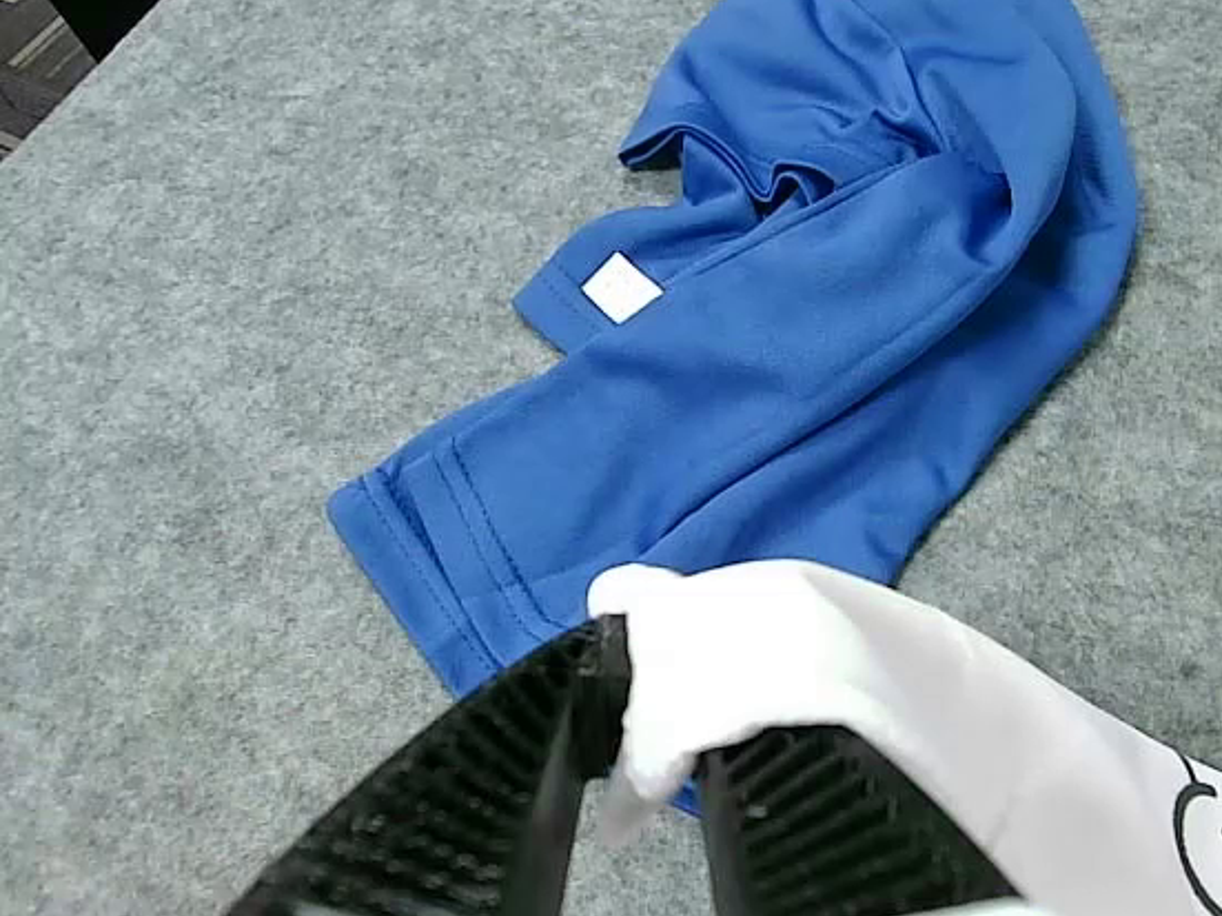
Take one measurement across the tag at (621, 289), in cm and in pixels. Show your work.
True span ~ 1.7 cm
Edge pixels: (601, 310), (640, 271)
Apparent span = sqrt((640 - 601)**2 + (310 - 271)**2) = 55 px
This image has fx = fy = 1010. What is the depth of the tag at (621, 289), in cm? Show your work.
Depth = focal length * true span / apparent span = 1010 * 1.7 / 55 = 31.2 cm
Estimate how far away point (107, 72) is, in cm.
42.3
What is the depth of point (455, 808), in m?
0.095
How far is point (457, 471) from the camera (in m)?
0.281
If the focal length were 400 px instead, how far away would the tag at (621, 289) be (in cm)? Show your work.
Depth = focal length * true span / apparent span = 400 * 1.7 / 55 = 12.4 cm
